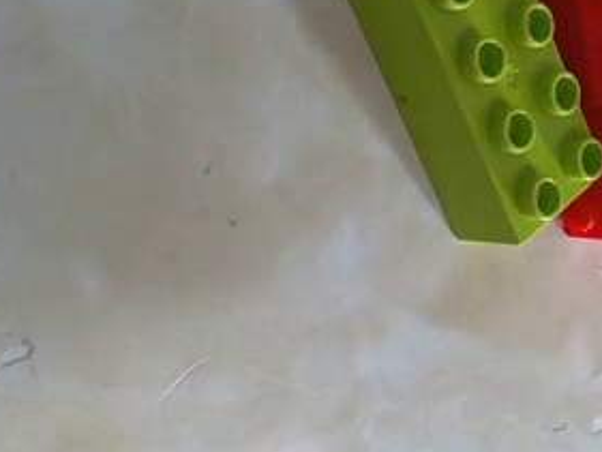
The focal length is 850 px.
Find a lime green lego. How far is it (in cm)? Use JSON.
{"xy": [455, 24], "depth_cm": 16.9}
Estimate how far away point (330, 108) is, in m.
0.18
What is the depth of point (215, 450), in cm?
16.1
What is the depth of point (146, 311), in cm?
15.5
